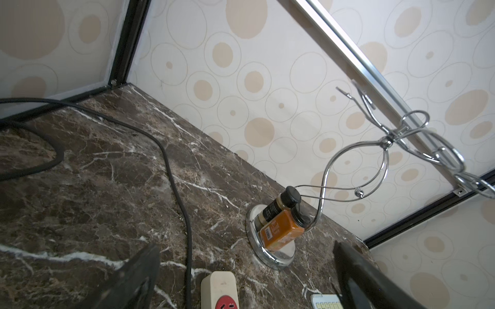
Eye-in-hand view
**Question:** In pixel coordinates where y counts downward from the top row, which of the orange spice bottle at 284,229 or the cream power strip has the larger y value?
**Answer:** The cream power strip.

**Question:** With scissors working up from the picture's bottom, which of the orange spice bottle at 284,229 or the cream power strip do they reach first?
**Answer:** The cream power strip.

